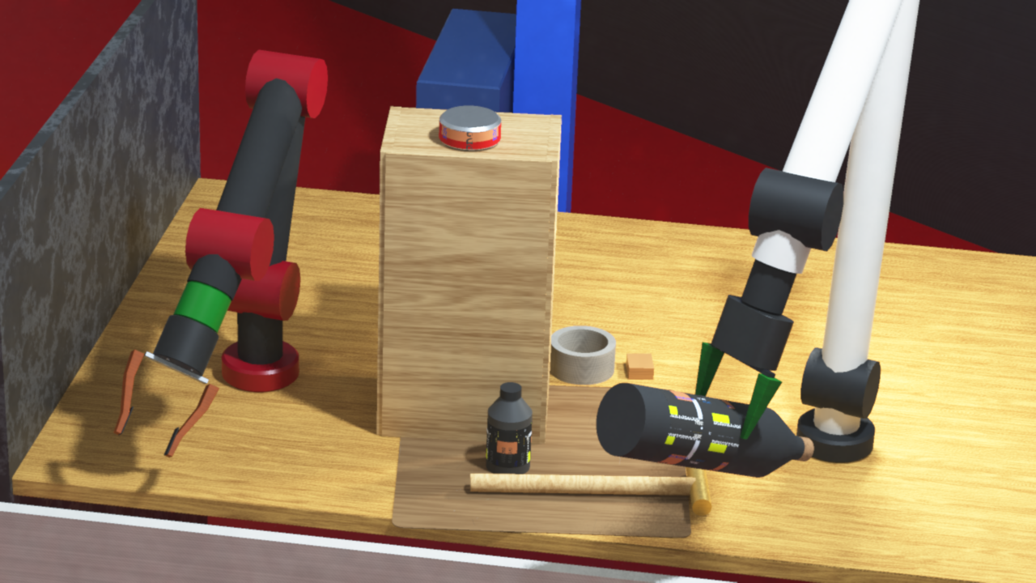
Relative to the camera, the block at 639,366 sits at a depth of 4.0 metres.
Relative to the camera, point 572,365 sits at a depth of 3.9 metres.
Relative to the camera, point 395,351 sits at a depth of 3.7 metres.
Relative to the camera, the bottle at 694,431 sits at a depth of 3.2 metres.
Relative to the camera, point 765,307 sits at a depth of 3.2 metres.
